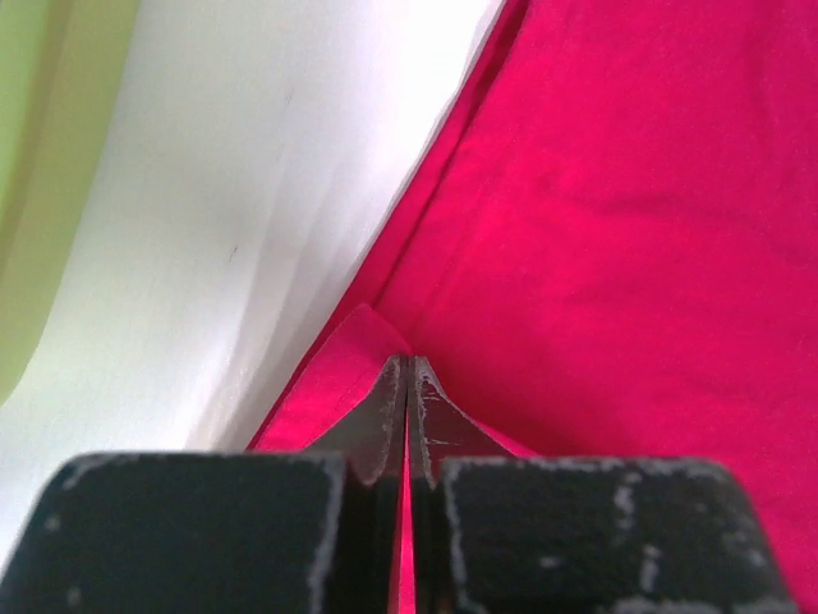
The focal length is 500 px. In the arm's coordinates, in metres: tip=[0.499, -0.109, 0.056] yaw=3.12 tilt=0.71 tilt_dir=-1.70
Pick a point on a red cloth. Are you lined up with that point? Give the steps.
Red cloth: pixel (594, 255)
Where the gripper would land, going straight down: (400, 342)
Error right in the image ~ 0.077 m
Error up in the image ~ 0.031 m
Image right, in the arm's axes = (cos(yaw), sin(yaw)) = (cos(3.12), sin(3.12)) = (-1.000, 0.022)
Image up, in the arm's axes = (-sin(yaw), cos(yaw)) = (-0.022, -1.000)
Move = error right * image right + error up * image up = 0.077 * (-1.000, 0.022) + 0.031 * (-0.022, -1.000) = (-0.078, -0.029) m
Goal = tip + move = (0.499, -0.109) + (-0.078, -0.029) = (0.421, -0.138) m
Distance to move = sqrt((-0.078)**2 + (-0.029)**2) = 0.083 m
Lined up (within 0.02 m)? 0.083 >= 0.02, so no
